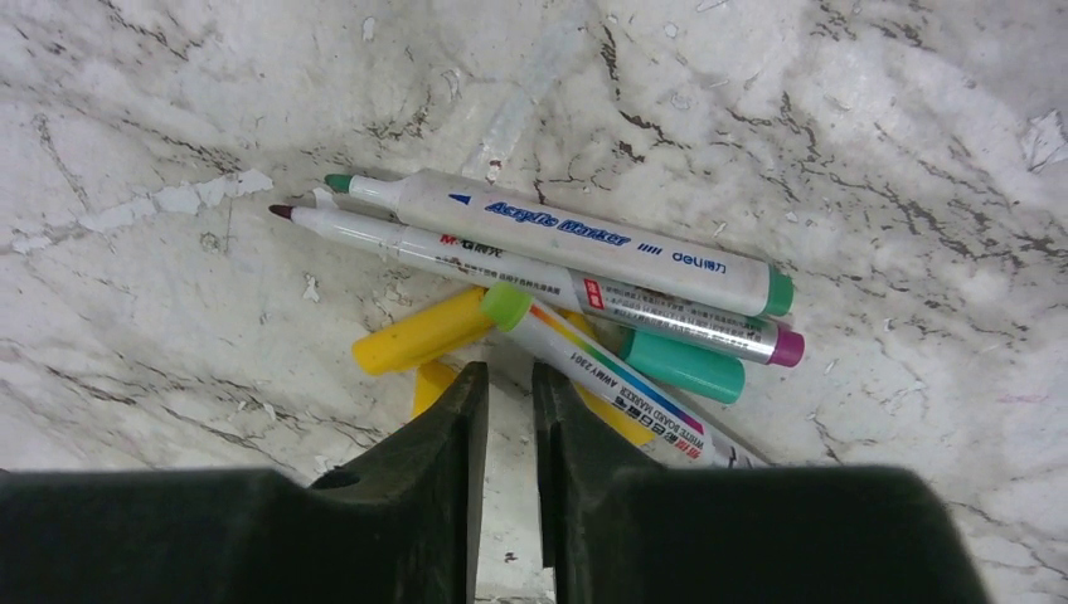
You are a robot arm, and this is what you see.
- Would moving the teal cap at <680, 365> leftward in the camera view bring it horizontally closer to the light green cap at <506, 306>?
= yes
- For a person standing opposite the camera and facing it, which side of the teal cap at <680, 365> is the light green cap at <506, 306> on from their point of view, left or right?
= right
